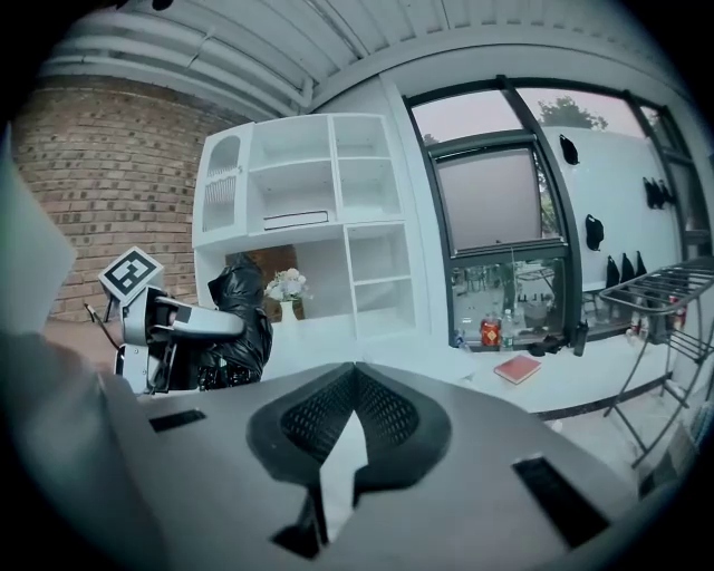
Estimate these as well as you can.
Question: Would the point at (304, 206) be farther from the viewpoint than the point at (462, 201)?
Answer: no

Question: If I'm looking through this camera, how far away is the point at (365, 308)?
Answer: Maybe 1080 millimetres.

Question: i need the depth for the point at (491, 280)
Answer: Approximately 1000 millimetres.

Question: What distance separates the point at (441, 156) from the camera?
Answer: It's roughly 1018 millimetres from the lens.

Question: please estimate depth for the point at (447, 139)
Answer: 977 millimetres or so.

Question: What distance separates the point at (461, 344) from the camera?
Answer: About 1030 millimetres.

